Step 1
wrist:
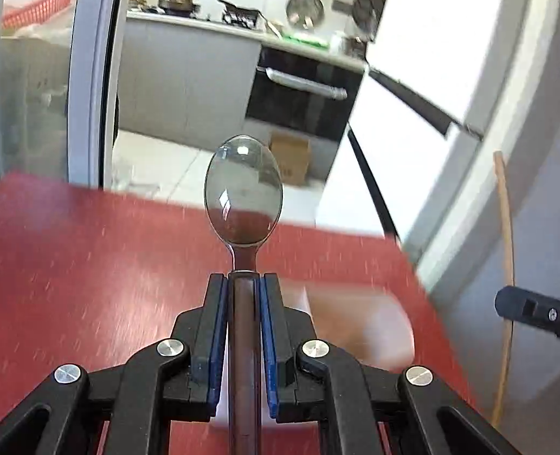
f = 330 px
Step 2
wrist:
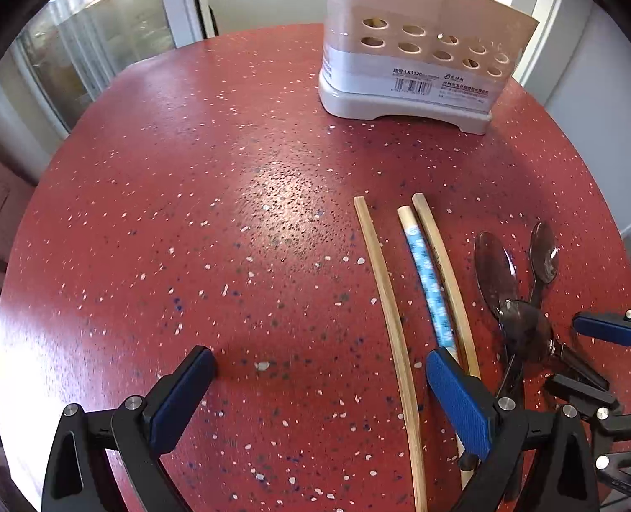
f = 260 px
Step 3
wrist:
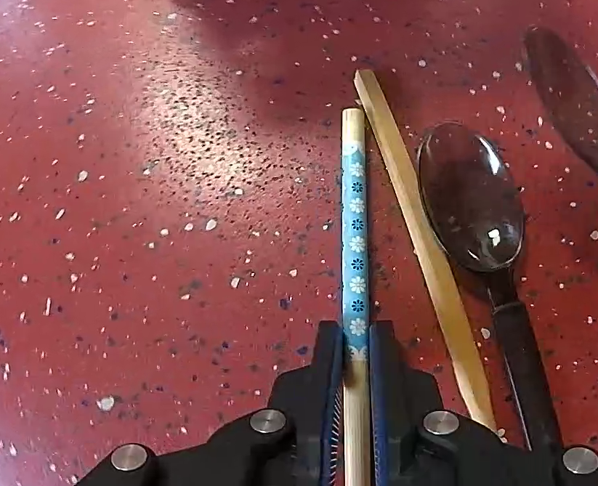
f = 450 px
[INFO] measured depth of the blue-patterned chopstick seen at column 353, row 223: 5.4 in
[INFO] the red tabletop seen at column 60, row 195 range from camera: 6.3 in
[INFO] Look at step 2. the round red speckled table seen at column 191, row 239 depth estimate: 5.4 in
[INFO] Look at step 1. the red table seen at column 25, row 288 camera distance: 12.2 in
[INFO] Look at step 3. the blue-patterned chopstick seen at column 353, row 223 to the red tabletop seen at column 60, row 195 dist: 4.5 in
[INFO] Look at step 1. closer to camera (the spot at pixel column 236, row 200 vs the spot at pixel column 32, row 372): the spot at pixel column 236, row 200
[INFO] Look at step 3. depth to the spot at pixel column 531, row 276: 5.1 in
